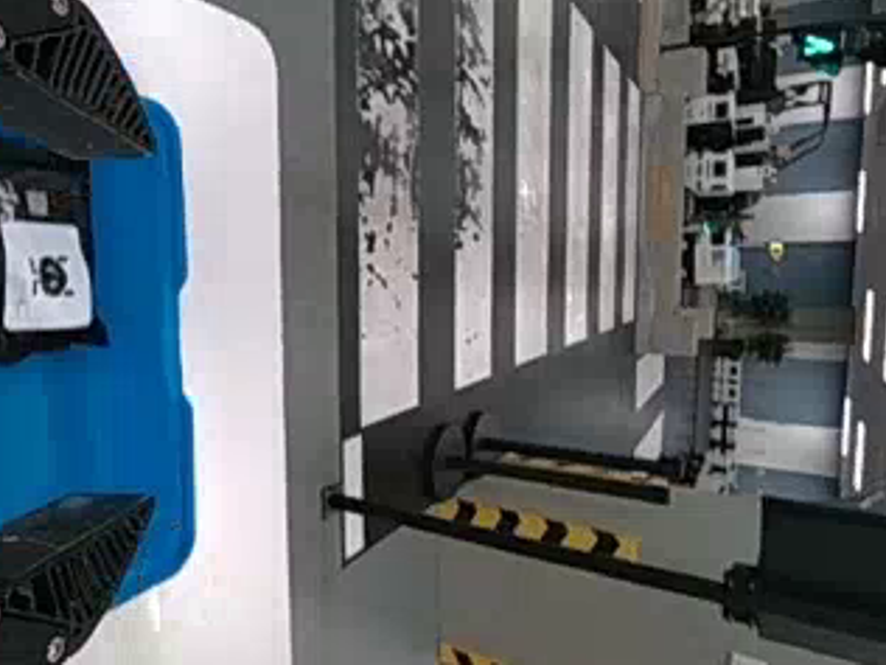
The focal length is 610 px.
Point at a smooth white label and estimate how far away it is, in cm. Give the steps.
Pixel: (49, 279)
Endpoints: (45, 224), (48, 328)
Size in pixels = sqrt((48 - 45)^2 + (328 - 224)^2) = 104 px
Physical size ≈ 6.4 cm
Distance = focal length * physical size / size in pixels = 610 * 6.4 / 104 = 37.5 cm
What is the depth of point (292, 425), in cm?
178.5
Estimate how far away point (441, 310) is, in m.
2.539
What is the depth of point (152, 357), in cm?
41.4
